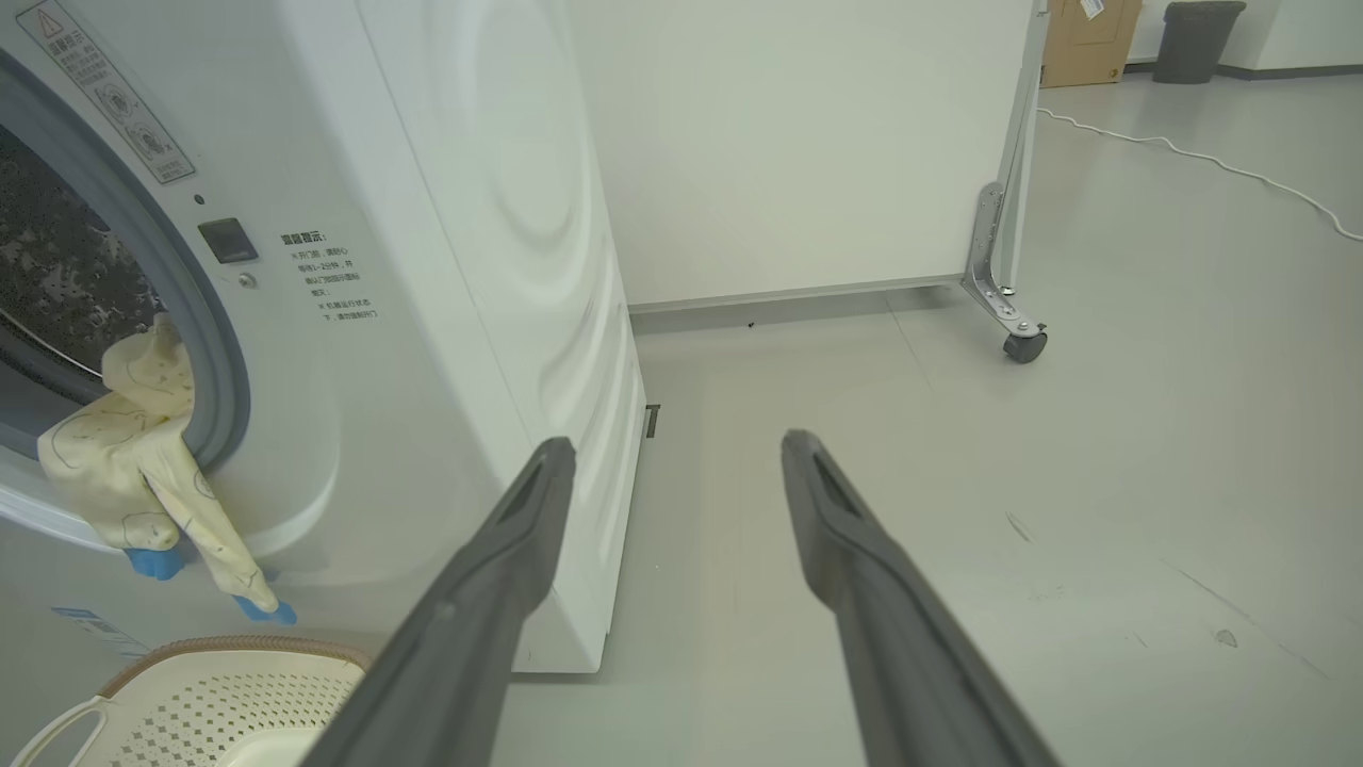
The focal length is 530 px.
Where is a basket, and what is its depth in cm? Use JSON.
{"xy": [225, 694], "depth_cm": 47.8}
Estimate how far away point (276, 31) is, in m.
0.19
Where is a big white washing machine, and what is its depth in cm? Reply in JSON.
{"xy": [324, 150], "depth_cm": 21.6}
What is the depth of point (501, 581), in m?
0.08
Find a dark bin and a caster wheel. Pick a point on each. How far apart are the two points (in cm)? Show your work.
Dark bin: pixel (1199, 46), depth ≈ 186.8 cm
Caster wheel: pixel (1019, 347), depth ≈ 82.9 cm
Difference in the image plane ≈ 190.3 cm
Depth difference = 186.8 − 82.9 = 103.9 cm
Straight-line distance = √(difference in the image plane² + depth difference²) = √(190.3² + 103.9²) = 216.8 cm
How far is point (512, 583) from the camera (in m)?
0.08
